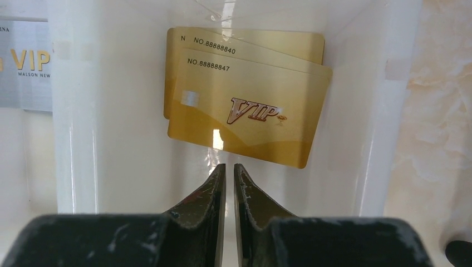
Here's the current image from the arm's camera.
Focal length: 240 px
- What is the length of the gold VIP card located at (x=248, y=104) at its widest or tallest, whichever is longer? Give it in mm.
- Approx. 83 millimeters
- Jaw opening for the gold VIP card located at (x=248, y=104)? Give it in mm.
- Approx. 52 millimeters
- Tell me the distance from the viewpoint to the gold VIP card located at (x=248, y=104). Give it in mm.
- Approx. 136 millimeters
